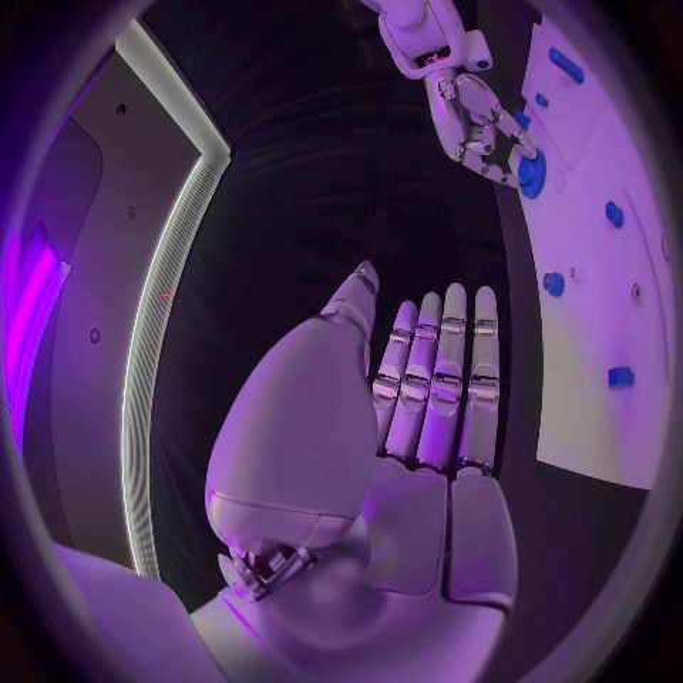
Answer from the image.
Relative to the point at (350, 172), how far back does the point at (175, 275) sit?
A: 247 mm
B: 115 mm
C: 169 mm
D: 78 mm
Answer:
C
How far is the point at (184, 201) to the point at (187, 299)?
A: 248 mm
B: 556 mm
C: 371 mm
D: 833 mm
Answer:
B
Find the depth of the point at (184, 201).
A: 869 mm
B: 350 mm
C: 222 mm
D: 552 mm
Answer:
A
